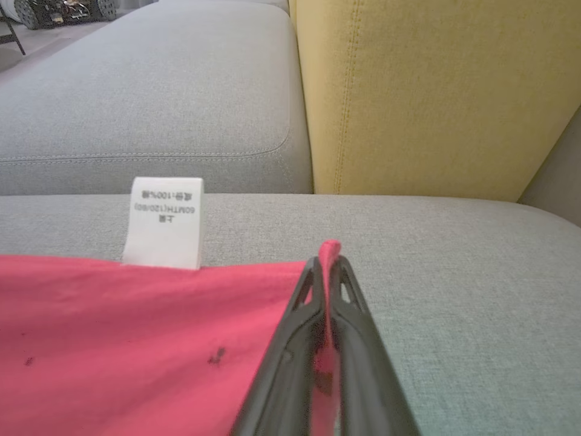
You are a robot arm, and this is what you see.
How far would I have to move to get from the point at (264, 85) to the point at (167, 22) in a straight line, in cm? Looks like 48.5 centimetres.
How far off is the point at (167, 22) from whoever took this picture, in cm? Its depth is about 85.3 centimetres.
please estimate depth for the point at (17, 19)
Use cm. Maybe 255.7 centimetres.
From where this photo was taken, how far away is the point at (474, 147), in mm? 338 millimetres, roughly.
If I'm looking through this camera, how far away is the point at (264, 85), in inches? Estimated at 22.3 inches.
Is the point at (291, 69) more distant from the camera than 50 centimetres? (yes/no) Yes.
